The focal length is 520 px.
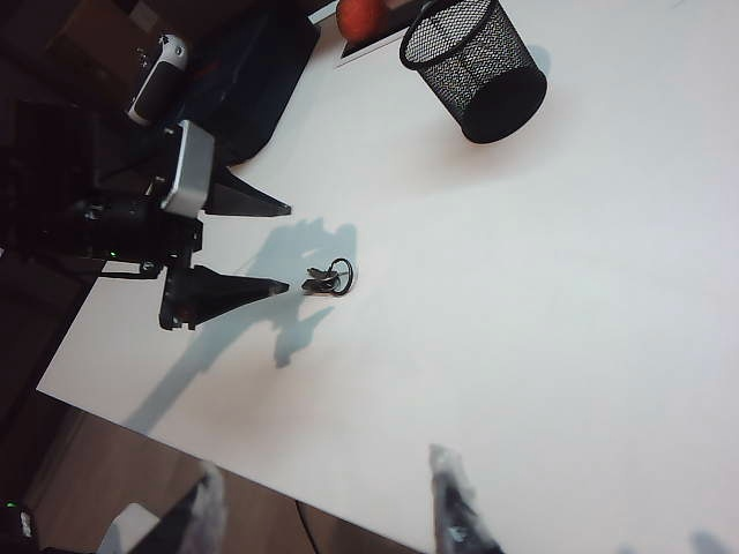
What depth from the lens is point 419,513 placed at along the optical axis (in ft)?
1.098

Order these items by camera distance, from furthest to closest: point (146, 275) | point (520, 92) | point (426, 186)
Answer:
1. point (426, 186)
2. point (520, 92)
3. point (146, 275)

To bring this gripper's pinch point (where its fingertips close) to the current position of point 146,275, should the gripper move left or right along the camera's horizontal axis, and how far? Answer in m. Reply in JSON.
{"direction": "left", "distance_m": 0.176}

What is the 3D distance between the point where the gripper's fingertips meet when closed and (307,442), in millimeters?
352

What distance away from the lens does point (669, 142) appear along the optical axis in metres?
0.351

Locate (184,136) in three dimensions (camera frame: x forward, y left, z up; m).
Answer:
(0.361, 0.132, 0.095)

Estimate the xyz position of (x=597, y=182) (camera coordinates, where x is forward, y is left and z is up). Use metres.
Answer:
(0.372, -0.156, 0.065)

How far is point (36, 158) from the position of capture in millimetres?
379

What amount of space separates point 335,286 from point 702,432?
32.3 centimetres

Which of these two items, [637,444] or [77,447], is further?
[77,447]

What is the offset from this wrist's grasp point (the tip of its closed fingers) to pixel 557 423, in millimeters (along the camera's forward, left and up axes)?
(211, -114, -49)

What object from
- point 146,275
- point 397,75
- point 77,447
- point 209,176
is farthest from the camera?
point 77,447

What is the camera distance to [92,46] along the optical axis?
2.512 meters

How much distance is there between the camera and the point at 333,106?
707 millimetres

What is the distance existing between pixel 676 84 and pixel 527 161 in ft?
0.369

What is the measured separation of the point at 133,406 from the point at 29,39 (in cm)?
262.6

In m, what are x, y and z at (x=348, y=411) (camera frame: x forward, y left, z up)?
(0.417, 0.022, -0.108)

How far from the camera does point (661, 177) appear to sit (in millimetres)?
343

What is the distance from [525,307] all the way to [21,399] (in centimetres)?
287.5

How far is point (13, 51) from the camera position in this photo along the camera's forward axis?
2456 millimetres

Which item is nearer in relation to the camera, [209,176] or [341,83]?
[209,176]

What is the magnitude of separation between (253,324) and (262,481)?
178 mm

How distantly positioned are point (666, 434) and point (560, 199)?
180 millimetres

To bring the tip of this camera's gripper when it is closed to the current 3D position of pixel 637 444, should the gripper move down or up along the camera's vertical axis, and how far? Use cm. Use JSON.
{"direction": "down", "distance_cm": 5.1}

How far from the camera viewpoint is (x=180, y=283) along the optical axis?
391mm

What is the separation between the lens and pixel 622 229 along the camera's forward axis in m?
0.341

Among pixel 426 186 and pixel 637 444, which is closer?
pixel 637 444
